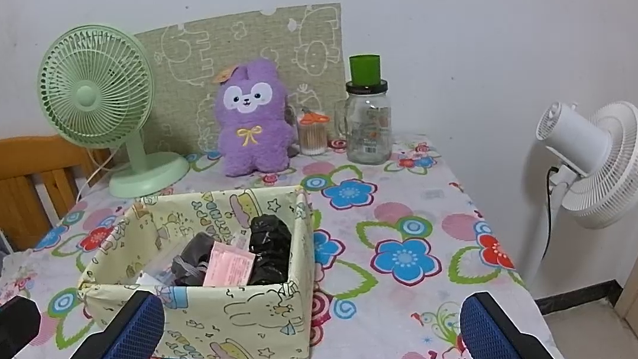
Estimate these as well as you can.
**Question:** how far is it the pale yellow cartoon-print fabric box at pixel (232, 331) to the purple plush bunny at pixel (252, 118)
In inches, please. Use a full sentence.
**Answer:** The purple plush bunny at pixel (252, 118) lies at a distance from the pale yellow cartoon-print fabric box at pixel (232, 331) of about 17.0 inches.

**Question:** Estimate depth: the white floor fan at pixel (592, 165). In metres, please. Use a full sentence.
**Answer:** Measured from the camera, the white floor fan at pixel (592, 165) is 0.577 metres away.

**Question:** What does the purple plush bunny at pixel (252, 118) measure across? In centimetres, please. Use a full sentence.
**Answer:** The estimated width of the purple plush bunny at pixel (252, 118) is 12.4 centimetres.

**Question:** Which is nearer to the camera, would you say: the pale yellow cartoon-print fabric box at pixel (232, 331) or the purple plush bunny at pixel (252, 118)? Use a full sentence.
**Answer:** Of the pale yellow cartoon-print fabric box at pixel (232, 331) and the purple plush bunny at pixel (252, 118), the camera is closer to the pale yellow cartoon-print fabric box.

